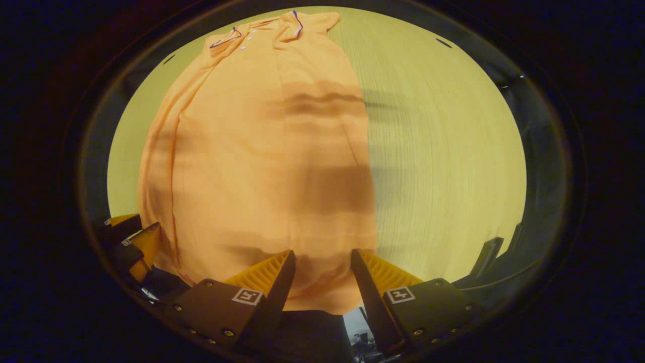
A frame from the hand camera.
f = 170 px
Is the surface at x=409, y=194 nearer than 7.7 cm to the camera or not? no
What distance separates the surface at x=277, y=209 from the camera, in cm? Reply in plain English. The distance from the camera to the surface at x=277, y=209 is 12.3 cm.
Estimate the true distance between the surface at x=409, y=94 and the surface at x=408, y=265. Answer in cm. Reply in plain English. The Euclidean distance from the surface at x=409, y=94 to the surface at x=408, y=265 measures 19.7 cm.
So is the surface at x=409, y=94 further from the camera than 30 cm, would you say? no
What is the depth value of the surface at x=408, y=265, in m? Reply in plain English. In this image, the depth of the surface at x=408, y=265 is roughly 0.124 m.
